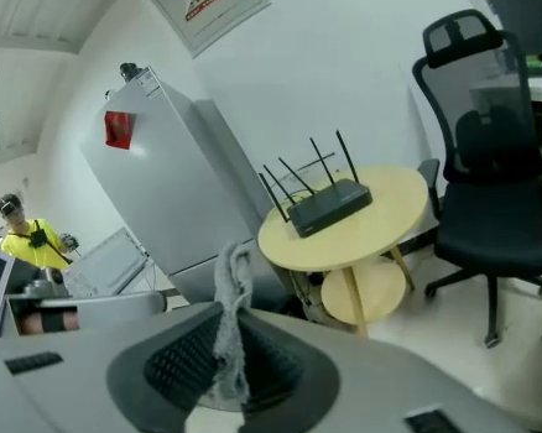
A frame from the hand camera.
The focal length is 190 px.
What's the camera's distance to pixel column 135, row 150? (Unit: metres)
0.612 metres
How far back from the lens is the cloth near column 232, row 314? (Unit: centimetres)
9.8 centimetres
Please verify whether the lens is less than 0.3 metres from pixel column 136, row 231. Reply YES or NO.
NO
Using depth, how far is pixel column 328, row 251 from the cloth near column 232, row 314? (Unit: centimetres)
40.7 centimetres
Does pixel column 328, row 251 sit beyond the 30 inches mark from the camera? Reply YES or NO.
NO
